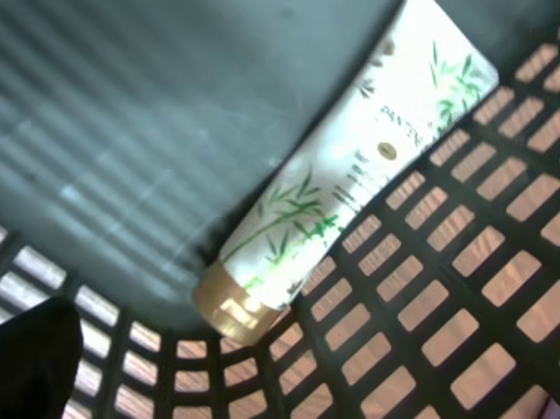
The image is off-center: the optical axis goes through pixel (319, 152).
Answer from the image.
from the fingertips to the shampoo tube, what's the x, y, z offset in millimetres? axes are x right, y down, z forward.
(60, -75, 169)
